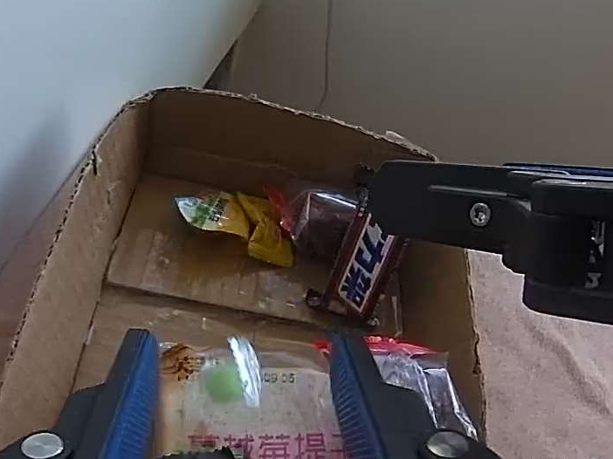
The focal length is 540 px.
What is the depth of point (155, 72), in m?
0.402
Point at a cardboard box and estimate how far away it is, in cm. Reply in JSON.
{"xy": [82, 273], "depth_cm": 22.6}
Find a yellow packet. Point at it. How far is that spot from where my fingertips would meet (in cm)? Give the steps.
Where the fingertips would meet: at (243, 345), depth ≈ 13.1 cm
Yellow packet: at (266, 245), depth ≈ 27.4 cm
Ahead = object depth - fingertip depth = 27.4 - 13.1 = 14.3 cm
Right of the fingertips ≈ 1.1 cm
Down from the fingertips ≈ -1.4 cm
Distance = sqrt(ahead^2 + right^2 + down^2) = sqrt(14.3^2 + 1.1^2 + (-1.4)^2) = 14.4 cm
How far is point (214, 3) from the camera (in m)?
0.490
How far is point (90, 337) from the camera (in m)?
0.237
